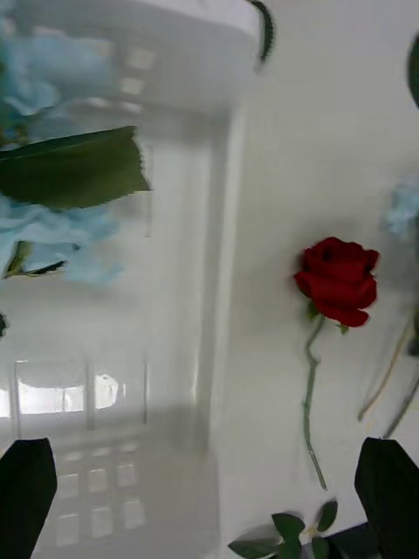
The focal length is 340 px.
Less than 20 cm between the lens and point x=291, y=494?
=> no
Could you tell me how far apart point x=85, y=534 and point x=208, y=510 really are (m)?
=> 0.096 m
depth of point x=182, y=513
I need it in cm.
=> 27.7 cm
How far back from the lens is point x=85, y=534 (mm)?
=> 257 mm
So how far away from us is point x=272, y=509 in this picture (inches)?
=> 17.0 in
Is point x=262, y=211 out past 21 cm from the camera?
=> yes
